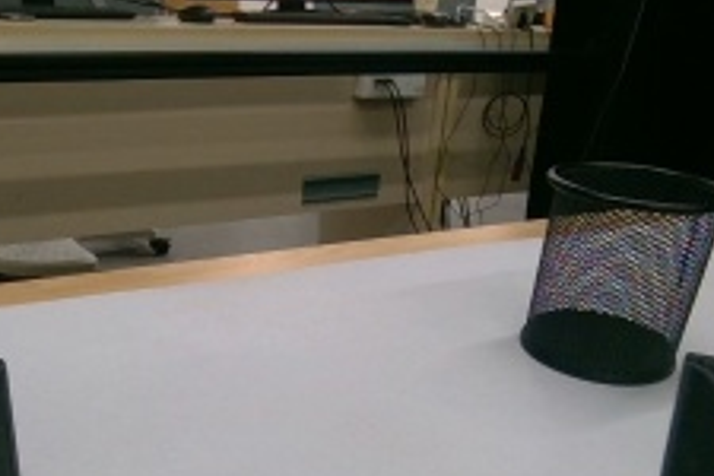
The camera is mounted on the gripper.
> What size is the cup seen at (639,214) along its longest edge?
12.5 cm
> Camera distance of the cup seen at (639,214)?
32.0 cm
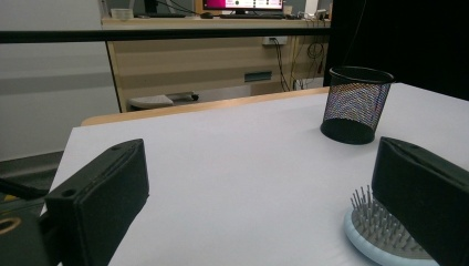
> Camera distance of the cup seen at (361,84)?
31.8 cm
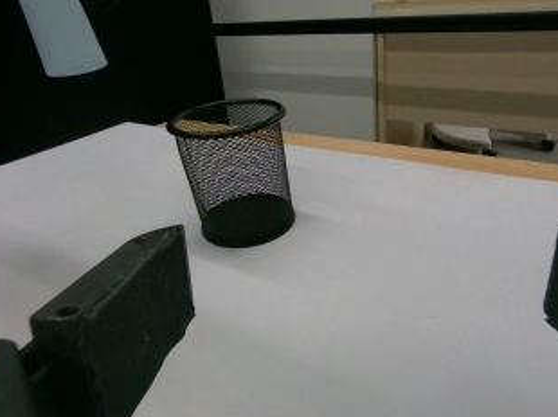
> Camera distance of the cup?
26.7 cm
